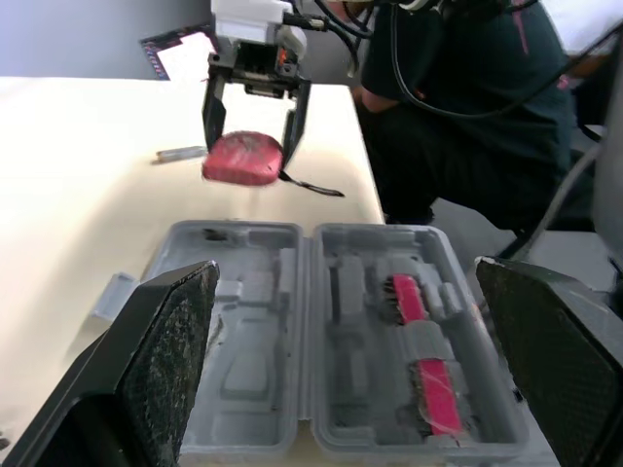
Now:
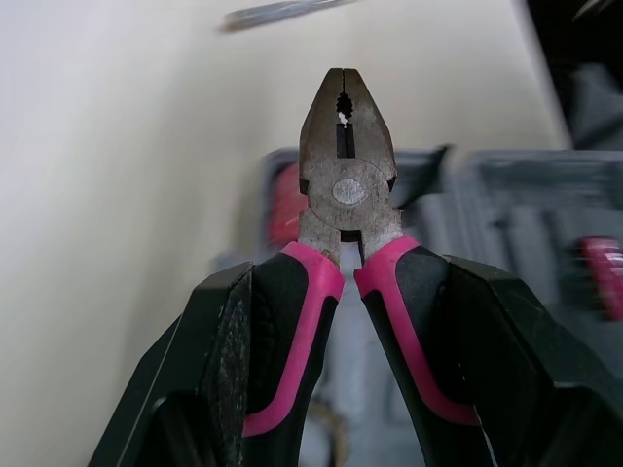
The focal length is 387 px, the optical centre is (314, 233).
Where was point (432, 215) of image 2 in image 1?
[285, 260]
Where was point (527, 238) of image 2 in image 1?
[351, 275]
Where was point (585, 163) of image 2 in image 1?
[399, 231]
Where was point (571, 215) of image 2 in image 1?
[388, 263]
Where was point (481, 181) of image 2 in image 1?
[322, 241]
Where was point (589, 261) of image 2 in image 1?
[393, 287]
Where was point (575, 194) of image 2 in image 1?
[395, 252]
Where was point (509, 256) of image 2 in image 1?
[336, 286]
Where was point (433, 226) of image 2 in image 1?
[283, 269]
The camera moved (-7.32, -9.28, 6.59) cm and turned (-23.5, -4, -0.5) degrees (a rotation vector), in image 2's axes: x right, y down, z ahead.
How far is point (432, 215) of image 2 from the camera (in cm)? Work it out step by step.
Same point in image 1: (285, 260)
Lens distortion: small
With the camera's turn undone = (285, 260) rotated by (23.5, 4, 0.5) degrees = (312, 96)
Disparity in x = 312 - 432 = -120 px
Pixels from centre = 312 - 314 = -2 px
Depth = (focal length * move right - pixels from centre * move ahead) / disparity = (387 * (-7.32) - (-2) * 6.59) / (-120) = (-2832.84 - (-13.18)) / (-120) = -2819.66 / (-120) = 23.5 cm
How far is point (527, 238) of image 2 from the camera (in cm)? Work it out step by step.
Same point in image 1: (351, 275)
Lens distortion: small
With the camera's turn undone = (351, 275) rotated by (23.5, 4, 0.5) degrees = (381, 112)
Disparity in x = 381 - 527 = -146 px
Pixels from centre = 381 - 314 = 67 px
Depth = (focal length * move right - pixels from centre * move ahead) / disparity = (387 * (-7.32) - 67 * 6.59) / (-146) = (-2832.84 - 441.53) / (-146) = -3274.37 / (-146) = 22.4 cm
